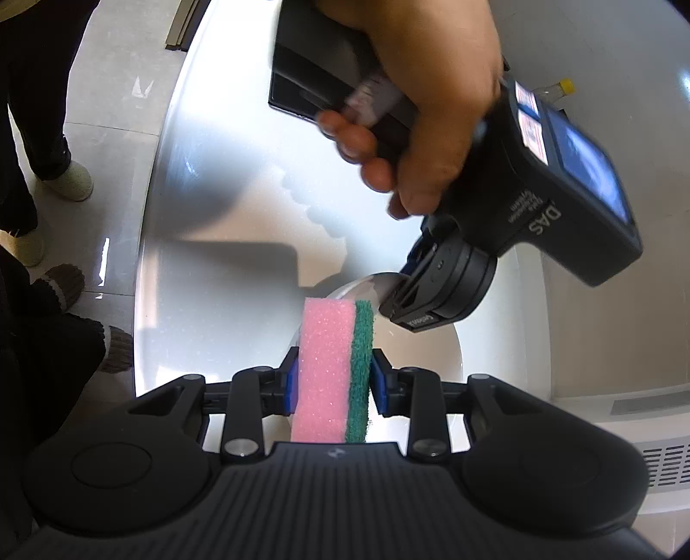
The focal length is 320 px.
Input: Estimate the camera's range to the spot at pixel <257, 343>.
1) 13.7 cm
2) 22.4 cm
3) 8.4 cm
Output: 2
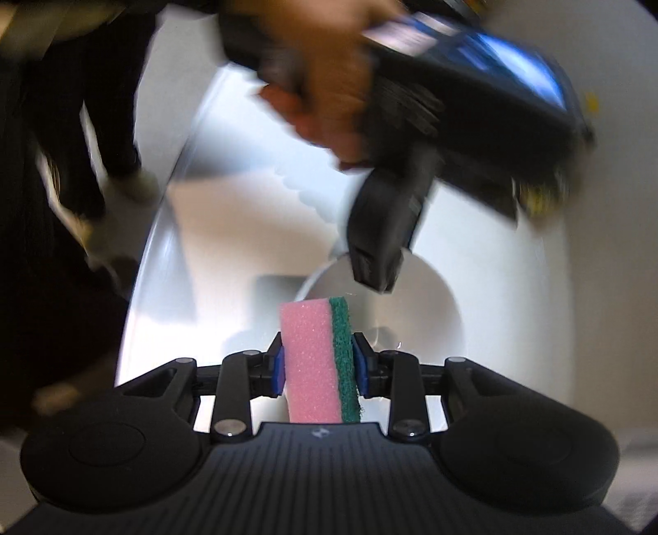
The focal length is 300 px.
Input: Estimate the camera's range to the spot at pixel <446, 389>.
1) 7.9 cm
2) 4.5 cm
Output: 1
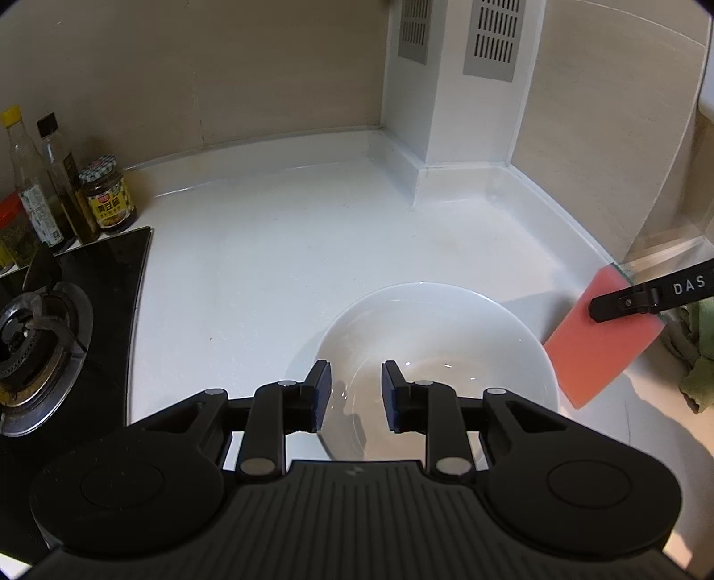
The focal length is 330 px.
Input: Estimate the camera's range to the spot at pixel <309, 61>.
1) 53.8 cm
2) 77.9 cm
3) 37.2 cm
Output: 3
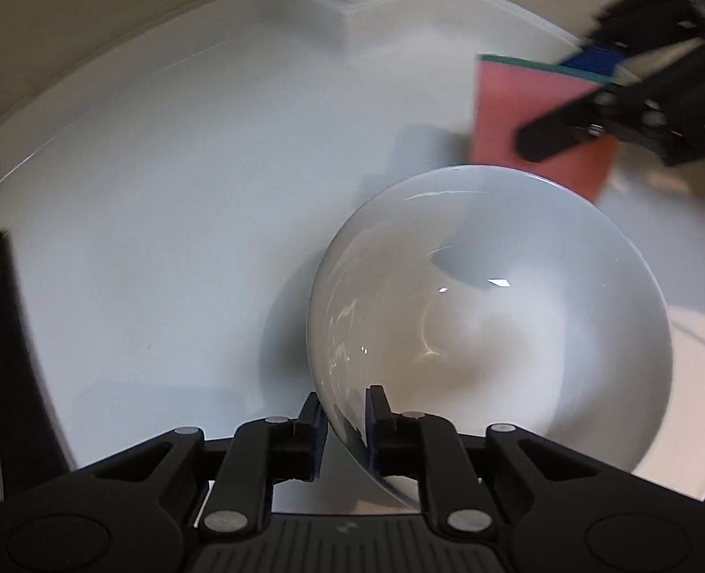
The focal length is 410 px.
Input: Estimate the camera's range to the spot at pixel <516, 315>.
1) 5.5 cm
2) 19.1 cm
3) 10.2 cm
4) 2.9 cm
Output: 2
